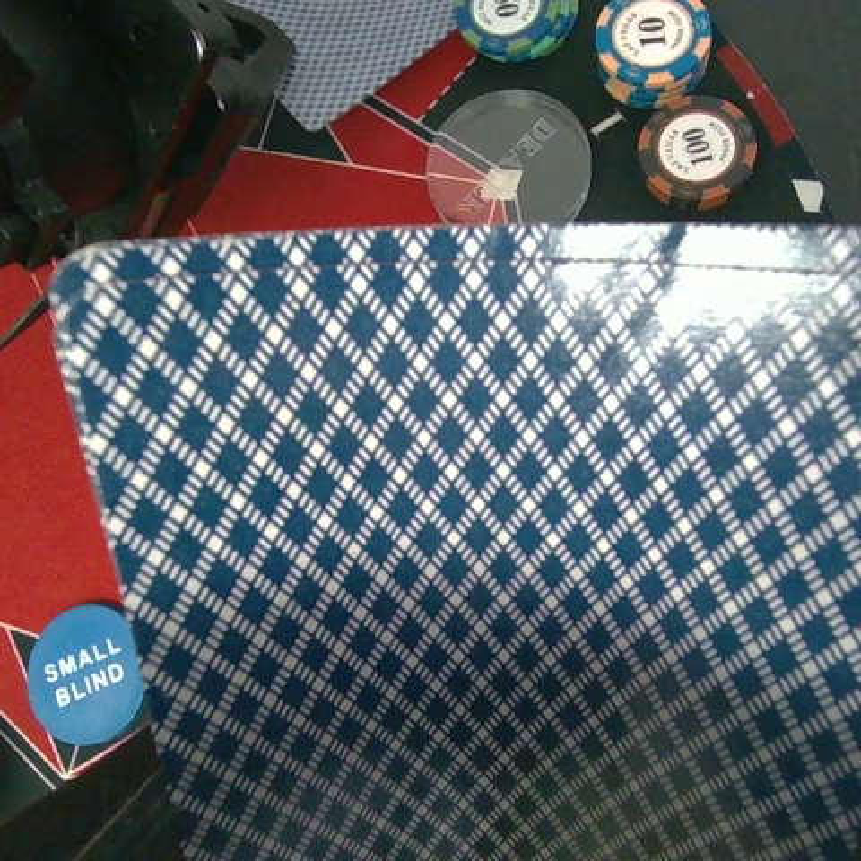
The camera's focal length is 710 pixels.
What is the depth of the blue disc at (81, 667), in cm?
24.9
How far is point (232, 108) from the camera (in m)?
0.193
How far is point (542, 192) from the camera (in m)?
0.249
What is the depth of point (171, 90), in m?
0.173
